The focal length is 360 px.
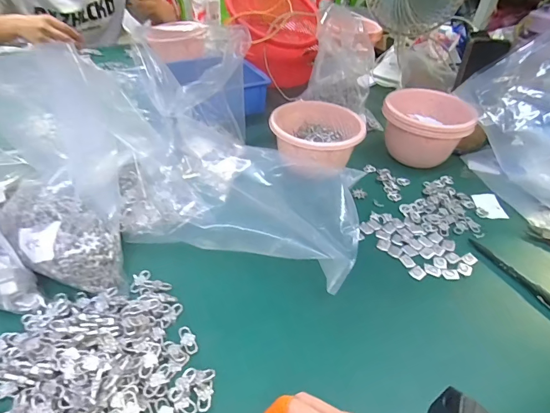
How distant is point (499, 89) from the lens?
0.602m

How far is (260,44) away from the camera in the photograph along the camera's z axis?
0.784m

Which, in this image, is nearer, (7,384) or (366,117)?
(7,384)

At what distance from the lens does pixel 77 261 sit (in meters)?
0.377

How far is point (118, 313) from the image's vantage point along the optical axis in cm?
37.4

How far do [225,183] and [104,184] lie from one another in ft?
0.525

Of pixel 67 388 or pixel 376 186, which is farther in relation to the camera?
pixel 376 186

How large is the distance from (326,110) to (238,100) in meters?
0.157

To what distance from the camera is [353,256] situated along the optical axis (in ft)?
1.460

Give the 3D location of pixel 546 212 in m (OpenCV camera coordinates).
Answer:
(0.431, 0.010, 0.572)

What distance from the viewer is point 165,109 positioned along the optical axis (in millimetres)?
496

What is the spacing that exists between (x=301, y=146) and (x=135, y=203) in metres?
0.249

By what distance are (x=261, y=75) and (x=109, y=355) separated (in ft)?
1.941

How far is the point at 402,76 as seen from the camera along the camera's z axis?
92.3cm

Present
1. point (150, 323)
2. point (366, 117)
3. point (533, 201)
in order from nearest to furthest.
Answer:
point (150, 323), point (533, 201), point (366, 117)

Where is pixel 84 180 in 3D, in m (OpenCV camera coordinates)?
(-0.234, -0.032, 0.442)

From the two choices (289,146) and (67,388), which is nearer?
(67,388)

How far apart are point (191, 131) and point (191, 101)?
5.7 cm

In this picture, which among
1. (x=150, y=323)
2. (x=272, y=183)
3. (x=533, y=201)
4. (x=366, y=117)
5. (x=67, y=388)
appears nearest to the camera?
(x=67, y=388)

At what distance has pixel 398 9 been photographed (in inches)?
31.58

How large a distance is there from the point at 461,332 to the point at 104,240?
421 mm

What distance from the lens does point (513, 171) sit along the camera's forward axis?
24.90 inches

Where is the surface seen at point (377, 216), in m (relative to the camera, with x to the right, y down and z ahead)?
(0.154, 0.015, 0.540)
